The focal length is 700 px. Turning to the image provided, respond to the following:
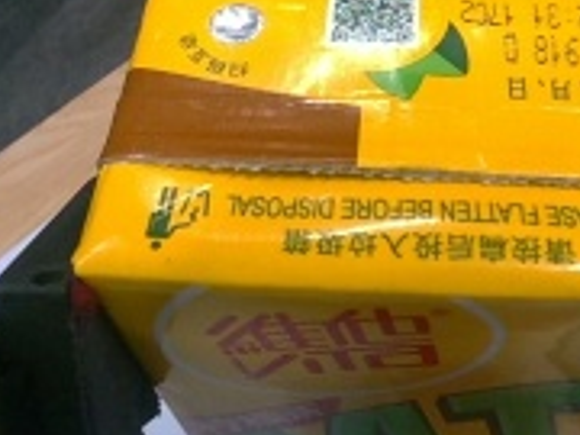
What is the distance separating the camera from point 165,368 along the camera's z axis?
86 millimetres

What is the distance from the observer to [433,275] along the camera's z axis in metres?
0.07

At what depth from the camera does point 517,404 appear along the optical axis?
0.09 meters

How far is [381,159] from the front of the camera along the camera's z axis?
71 millimetres

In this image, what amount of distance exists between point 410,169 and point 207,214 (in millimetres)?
21

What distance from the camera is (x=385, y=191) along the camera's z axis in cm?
6.9

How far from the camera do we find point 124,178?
7.2 centimetres

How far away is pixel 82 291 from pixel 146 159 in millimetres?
15

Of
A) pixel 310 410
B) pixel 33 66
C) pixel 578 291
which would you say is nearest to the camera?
pixel 578 291

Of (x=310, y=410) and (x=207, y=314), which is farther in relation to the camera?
(x=310, y=410)

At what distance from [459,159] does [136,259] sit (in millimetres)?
33

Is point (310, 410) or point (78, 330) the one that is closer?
point (78, 330)

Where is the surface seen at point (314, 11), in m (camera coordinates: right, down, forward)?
(0.003, -0.024, 0.081)

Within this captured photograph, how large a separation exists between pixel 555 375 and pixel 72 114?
0.43 metres

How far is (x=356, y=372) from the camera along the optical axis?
0.267ft

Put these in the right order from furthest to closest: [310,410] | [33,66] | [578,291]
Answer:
[33,66]
[310,410]
[578,291]

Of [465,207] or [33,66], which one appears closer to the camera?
[465,207]

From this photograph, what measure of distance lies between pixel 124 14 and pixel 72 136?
3.805ft

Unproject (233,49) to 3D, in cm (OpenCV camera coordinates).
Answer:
(-0.6, -1.9, 7.9)

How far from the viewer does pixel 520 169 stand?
0.07 meters

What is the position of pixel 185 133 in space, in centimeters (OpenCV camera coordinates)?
(-1.1, -0.9, 7.4)

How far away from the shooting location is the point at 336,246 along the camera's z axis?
6.7 cm

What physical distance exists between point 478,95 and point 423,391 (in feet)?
0.12
